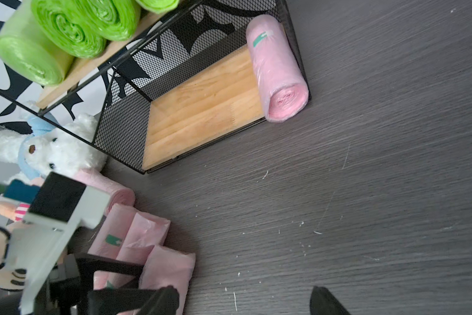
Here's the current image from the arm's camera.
If the lime green plastic trash-bag roll at (x=24, y=48) were shoved sideways into the pink roll at (x=281, y=83), which side of the lime green plastic trash-bag roll at (x=24, y=48) would take the hit, left or right, as the camera sees it?
A. right
B. left
Answer: A
To tow the lime green plastic trash-bag roll at (x=24, y=48) farther from the pink roll at (x=281, y=83), which way should the robot drag it, right or left?
A. right
B. left
Answer: B
